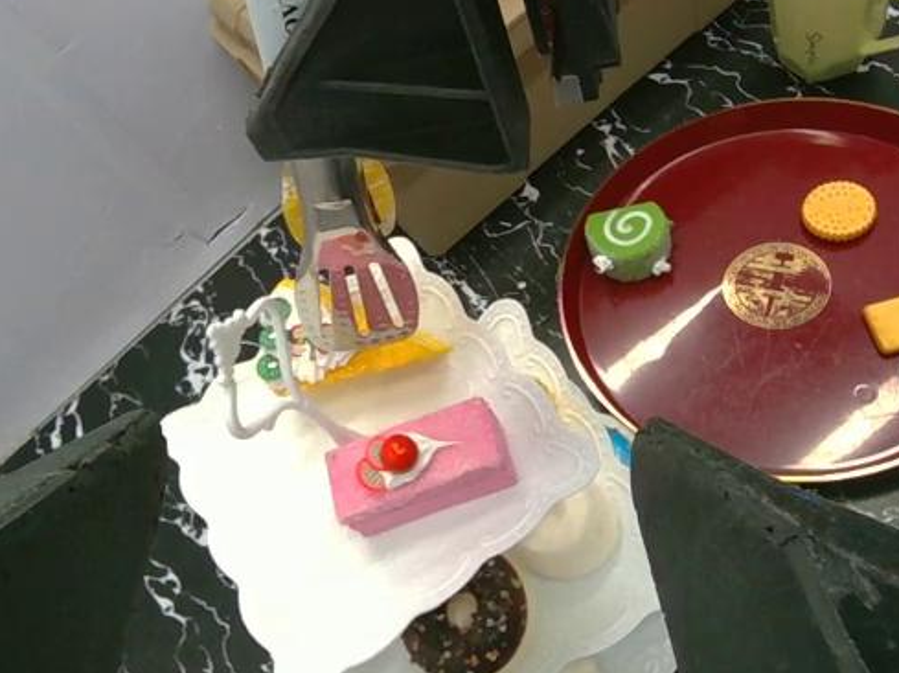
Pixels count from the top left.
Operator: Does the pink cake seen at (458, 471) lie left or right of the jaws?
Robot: Right
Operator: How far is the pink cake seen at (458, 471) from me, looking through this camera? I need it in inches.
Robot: Approx. 11.2 in
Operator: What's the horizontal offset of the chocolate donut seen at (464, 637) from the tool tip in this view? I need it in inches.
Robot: Right 1.1 in
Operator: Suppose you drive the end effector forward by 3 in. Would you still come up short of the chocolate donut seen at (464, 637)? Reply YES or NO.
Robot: NO
